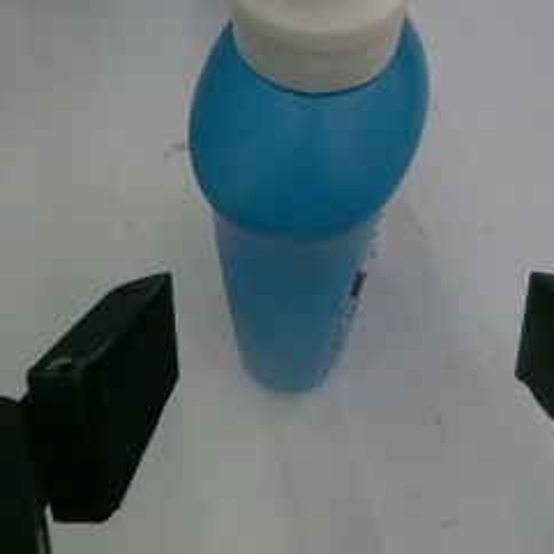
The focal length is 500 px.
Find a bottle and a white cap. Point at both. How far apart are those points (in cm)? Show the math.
Bottle: at (310, 105), depth ≈ 9.6 cm
White cap: at (317, 45), depth ≈ 8.5 cm
Difference across the image ≈ 0.7 cm
Depth difference = 9.6 - 8.5 = 1.1 cm
Distance = sqrt(difference across the image^2 + depth difference^2) = sqrt(0.7^2 + 1.1^2) = 1.3 cm
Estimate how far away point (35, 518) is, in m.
0.05
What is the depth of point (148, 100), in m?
0.32
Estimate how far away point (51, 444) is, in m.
0.07
